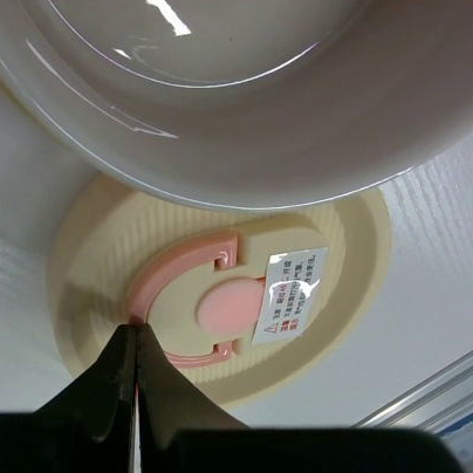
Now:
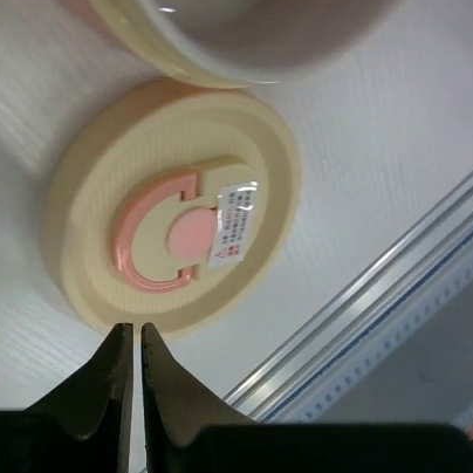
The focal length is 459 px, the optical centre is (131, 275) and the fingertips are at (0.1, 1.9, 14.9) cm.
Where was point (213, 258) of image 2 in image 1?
[260, 333]
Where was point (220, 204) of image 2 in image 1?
[270, 274]
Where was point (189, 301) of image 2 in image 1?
[231, 372]
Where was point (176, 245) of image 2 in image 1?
[208, 319]
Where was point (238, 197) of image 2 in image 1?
[295, 266]
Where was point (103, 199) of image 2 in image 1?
[116, 260]
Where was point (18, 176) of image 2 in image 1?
[13, 237]
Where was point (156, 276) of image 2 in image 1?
[183, 351]
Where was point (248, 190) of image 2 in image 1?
[311, 258]
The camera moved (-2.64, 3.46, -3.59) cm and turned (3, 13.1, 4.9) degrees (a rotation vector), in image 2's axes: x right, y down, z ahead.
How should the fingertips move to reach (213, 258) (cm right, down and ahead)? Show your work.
Same point in image 1: (260, 333)
Lens distortion: small
With the camera's turn undone = (260, 333) rotated by (-3, -13.1, -4.9) degrees = (158, 348)
Disparity in y = 348 - 258 = 90 px
Pixels from centre = 348 - 275 = 73 px
Depth = (focal length * move down - pixels from centre * move ahead) / disparity = (459 * 3.46 - 73 * (-3.59)) / 90 = (1588.14 - (-262.07)) / 90 = 1850.21 / 90 = 20.6 cm
Right of the camera = (x - centre x) * depth / focal length = (213 - 131) * 20.6 / 459 = 3.7 cm
Down from the camera = (y - centre y) * depth / focal length = (258 - 275) * 20.6 / 459 = -0.8 cm
From the fingertips = (right, down, depth) - fingertips = (3.7, -0.8, 20.6) - (0.1, 1.9, 14.9) = (3.6, -2.7, 5.7) cm
Would the fingertips close on that exact spot? no
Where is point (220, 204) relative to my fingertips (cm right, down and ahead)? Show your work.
Same point in image 1: (270, 274)
Lens distortion: small
With the camera's turn undone = (270, 274) rotated by (-3, -13.1, -4.9) degrees = (162, 291)
Disparity in y = 291 - 204 = 87 px
Pixels from centre = 291 - 275 = 16 px
Depth = (focal length * move down - pixels from centre * move ahead) / disparity = (459 * 3.46 - 16 * (-3.59)) / 87 = (1588.14 - (-57.44)) / 87 = 1645.58 / 87 = 18.9 cm
Right of the camera = (x - centre x) * depth / focal length = (220 - 131) * 18.9 / 459 = 3.7 cm
Down from the camera = (y - centre y) * depth / focal length = (204 - 275) * 18.9 / 459 = -2.9 cm
From the fingertips = (right, down, depth) - fingertips = (3.7, -2.9, 18.9) - (0.1, 1.9, 14.9) = (3.6, -4.8, 4.0) cm
Would the fingertips close on that exact spot? no
